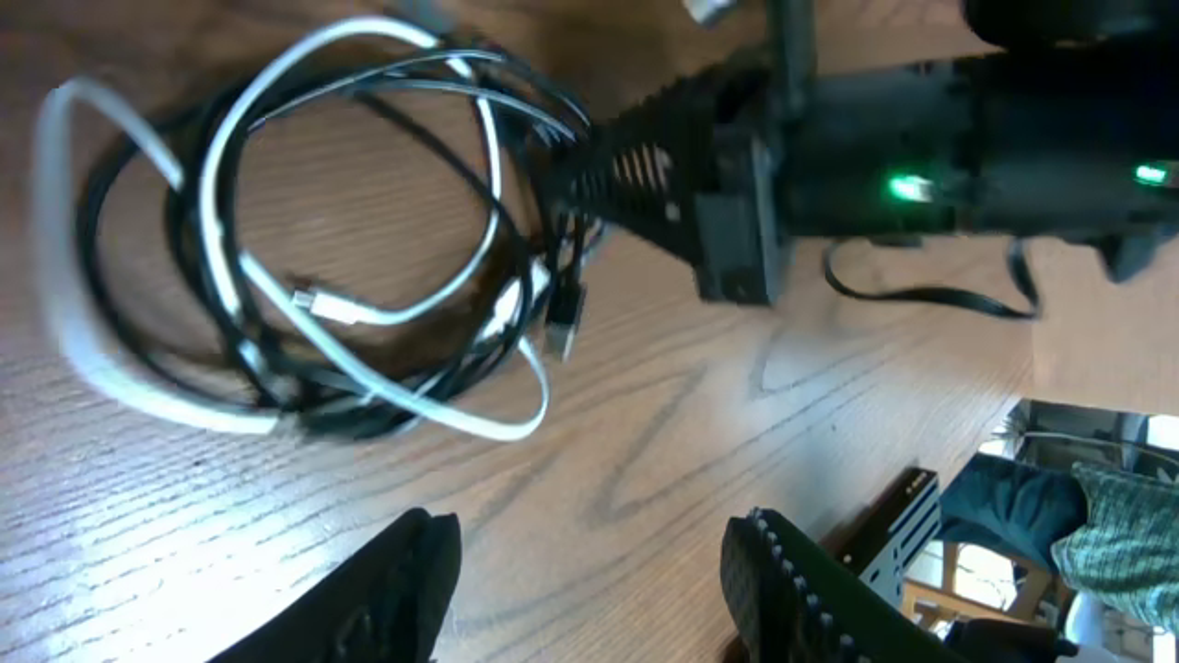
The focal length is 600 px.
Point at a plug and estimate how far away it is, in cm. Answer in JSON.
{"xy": [562, 319], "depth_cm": 27.6}
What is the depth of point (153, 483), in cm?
18.8
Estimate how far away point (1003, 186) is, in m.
0.167
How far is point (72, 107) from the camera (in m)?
0.169
